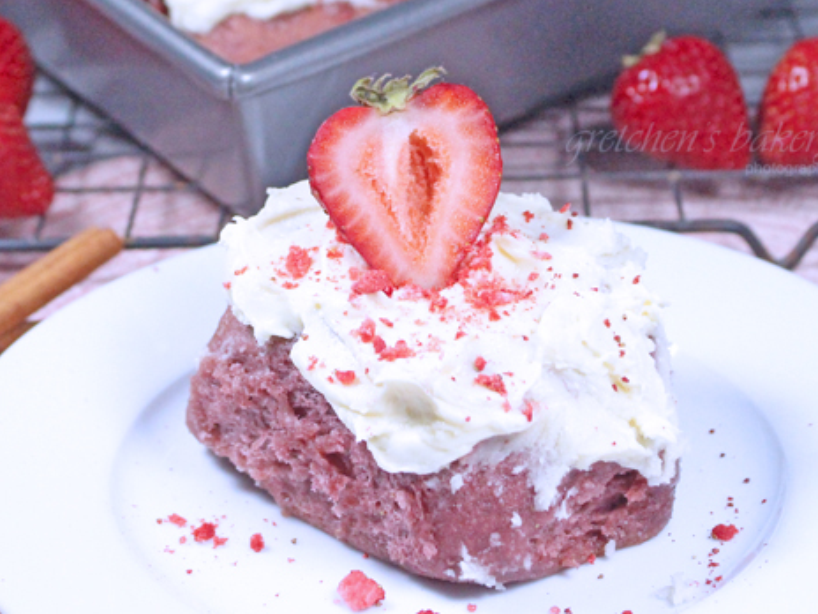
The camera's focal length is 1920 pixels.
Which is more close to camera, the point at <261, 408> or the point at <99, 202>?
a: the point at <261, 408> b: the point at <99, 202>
a: the point at <261, 408>
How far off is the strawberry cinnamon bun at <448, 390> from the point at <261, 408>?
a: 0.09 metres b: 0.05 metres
b: 0.05 metres
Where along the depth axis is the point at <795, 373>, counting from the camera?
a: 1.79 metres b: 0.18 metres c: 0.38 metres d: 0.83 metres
c: 0.38 metres
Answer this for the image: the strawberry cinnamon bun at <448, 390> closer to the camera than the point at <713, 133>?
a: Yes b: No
a: Yes
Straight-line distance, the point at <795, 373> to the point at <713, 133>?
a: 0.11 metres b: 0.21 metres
a: 0.11 metres
